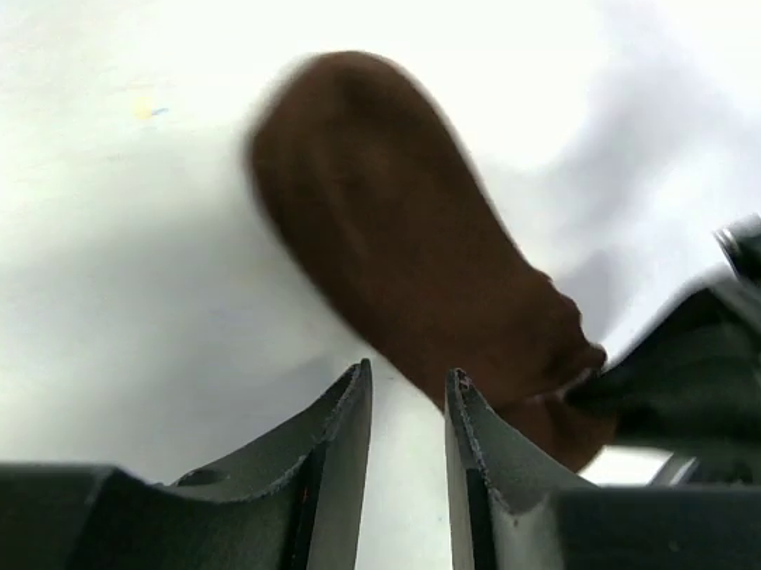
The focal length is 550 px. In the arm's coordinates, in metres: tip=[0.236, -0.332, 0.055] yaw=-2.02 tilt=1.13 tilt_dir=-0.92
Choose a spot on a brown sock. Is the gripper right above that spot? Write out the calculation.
Brown sock: pixel (368, 191)
Where the gripper would land: (321, 371)
Gap right in the picture ~ 0.012 m
Gap up in the picture ~ 0.061 m
Picture right, in the arm's axes = (cos(yaw), sin(yaw)) = (cos(-2.02), sin(-2.02)) = (-0.434, -0.901)
Picture up, in the arm's axes = (-sin(yaw), cos(yaw)) = (0.901, -0.434)
Move = gap right * picture right + gap up * picture up = 0.012 * (-0.434, -0.901) + 0.061 * (0.901, -0.434) = (0.050, -0.037) m
Target = tip + move = (0.236, -0.332) + (0.050, -0.037) = (0.286, -0.369) m
Length of the move = sqrt(0.050**2 + (-0.037)**2) = 0.062 m
Lined up (within 0.02 m)? 0.062 >= 0.02, so no
